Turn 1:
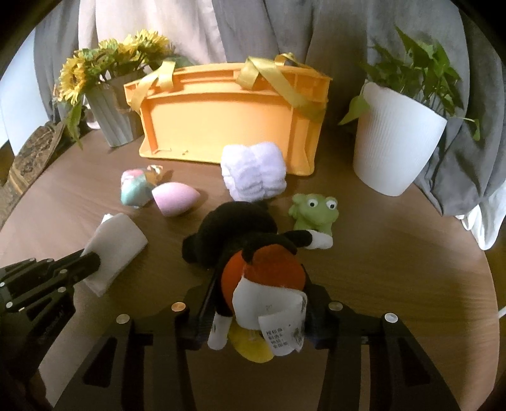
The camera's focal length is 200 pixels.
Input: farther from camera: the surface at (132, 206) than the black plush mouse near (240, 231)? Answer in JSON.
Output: {"answer": true}
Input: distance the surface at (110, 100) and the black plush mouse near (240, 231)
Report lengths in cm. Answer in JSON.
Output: {"answer_cm": 39.2}
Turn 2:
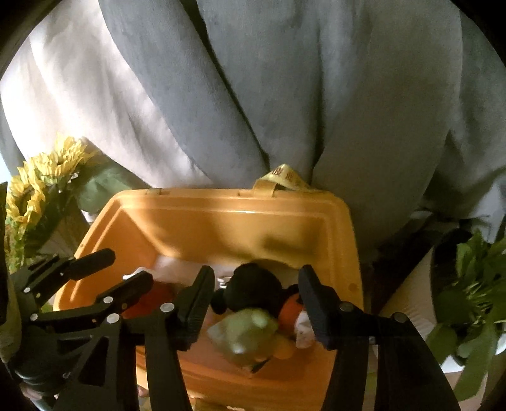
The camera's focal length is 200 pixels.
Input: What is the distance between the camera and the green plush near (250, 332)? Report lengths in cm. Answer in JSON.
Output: {"answer_cm": 15.5}
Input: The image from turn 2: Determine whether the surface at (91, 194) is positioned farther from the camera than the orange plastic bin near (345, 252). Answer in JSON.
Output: {"answer": true}
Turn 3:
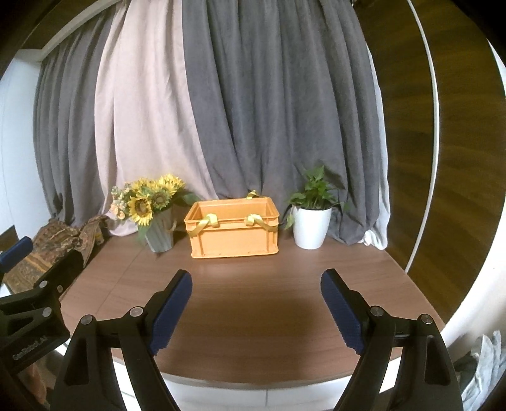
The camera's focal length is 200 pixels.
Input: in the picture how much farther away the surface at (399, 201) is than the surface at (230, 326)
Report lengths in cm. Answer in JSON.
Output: {"answer_cm": 14.0}
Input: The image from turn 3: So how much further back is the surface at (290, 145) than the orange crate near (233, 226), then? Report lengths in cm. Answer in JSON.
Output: {"answer_cm": 12.7}
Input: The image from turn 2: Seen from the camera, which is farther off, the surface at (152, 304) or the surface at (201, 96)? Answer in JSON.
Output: {"answer": "surface at (152, 304)"}
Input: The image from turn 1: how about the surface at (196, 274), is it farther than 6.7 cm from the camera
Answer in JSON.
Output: {"answer": true}
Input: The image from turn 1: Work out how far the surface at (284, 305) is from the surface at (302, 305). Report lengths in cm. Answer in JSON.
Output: {"answer_cm": 0.8}
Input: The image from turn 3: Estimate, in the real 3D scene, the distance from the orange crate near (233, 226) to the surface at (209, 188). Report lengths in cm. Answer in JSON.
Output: {"answer_cm": 27.4}
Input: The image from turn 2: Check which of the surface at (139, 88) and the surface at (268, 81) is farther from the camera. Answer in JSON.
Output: {"answer": "surface at (139, 88)"}
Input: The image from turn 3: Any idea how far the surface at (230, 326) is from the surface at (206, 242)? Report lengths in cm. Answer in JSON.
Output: {"answer_cm": 29.5}
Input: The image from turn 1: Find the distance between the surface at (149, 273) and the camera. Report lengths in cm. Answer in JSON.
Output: {"answer_cm": 16.0}
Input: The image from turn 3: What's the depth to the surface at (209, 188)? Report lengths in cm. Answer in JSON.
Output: {"answer_cm": 78.1}
